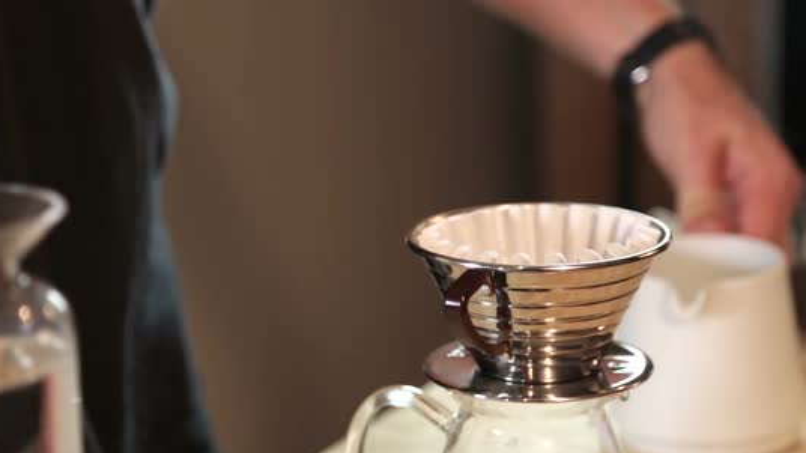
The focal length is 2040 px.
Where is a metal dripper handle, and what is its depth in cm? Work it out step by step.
Pixel: (463, 315)
Opposite edges: (462, 274), (477, 352)
Size in pixels = √((477 − 462)² + (352 − 274)²) = 79 px
Real size ≈ 3.3 cm
Distance = focal length × real size ÷ size in pixels = 2040 × 3.3 ÷ 79 = 85.2 cm
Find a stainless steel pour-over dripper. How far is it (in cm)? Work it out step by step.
Pixel: (537, 285)
Opposite edges: (441, 288), (639, 282)
Size in pixels = √((639 − 441)² + (288 − 282)²) = 198 px
Real size ≈ 8.3 cm
Distance = focal length × real size ÷ size in pixels = 2040 × 8.3 ÷ 198 = 85.5 cm
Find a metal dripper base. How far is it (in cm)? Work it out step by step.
Pixel: (596, 384)
Opposite edges: (424, 372), (647, 375)
Size in pixels = √((647 − 424)² + (375 − 372)²) = 223 px
Real size ≈ 9.5 cm
Distance = focal length × real size ÷ size in pixels = 2040 × 9.5 ÷ 223 = 86.9 cm
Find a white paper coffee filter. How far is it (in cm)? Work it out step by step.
Pixel: (540, 234)
Opposite edges: (420, 237), (660, 231)
Size in pixels = √((660 − 420)² + (237 − 231)²) = 240 px
Real size ≈ 10.8 cm
Distance = focal length × real size ÷ size in pixels = 2040 × 10.8 ÷ 240 = 91.8 cm
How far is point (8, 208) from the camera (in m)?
0.807
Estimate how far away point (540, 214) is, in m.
0.919
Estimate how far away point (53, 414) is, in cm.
81.1
